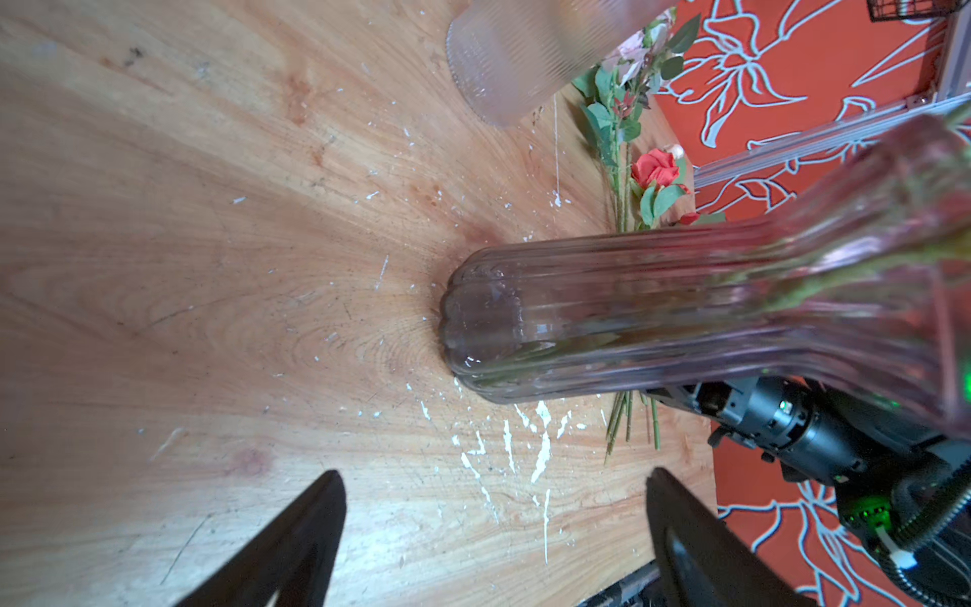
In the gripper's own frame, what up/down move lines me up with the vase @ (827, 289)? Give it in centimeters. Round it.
3 cm up
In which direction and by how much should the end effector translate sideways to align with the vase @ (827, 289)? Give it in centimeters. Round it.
14 cm right
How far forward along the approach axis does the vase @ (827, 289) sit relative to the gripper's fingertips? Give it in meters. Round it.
0.06 m
